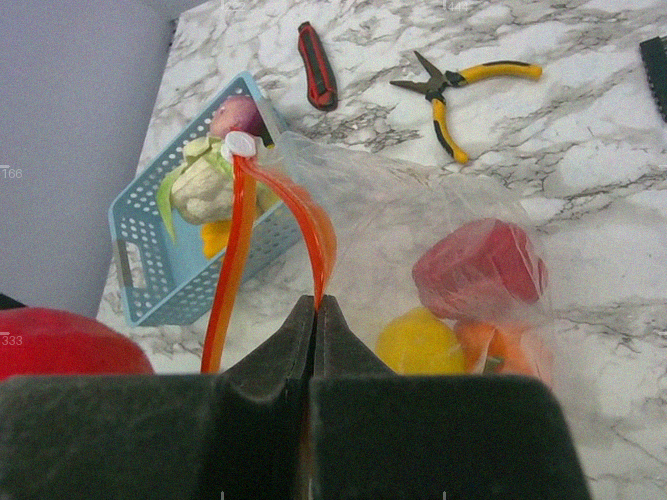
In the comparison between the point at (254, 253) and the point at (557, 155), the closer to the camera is the point at (557, 155).
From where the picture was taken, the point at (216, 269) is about 46.7cm away.
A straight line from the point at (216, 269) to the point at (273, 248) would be 7.0cm long.
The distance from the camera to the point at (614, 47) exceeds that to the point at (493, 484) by 33.4cm.
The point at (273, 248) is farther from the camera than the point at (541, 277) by 16.8cm.
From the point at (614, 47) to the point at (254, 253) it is 41.1cm.
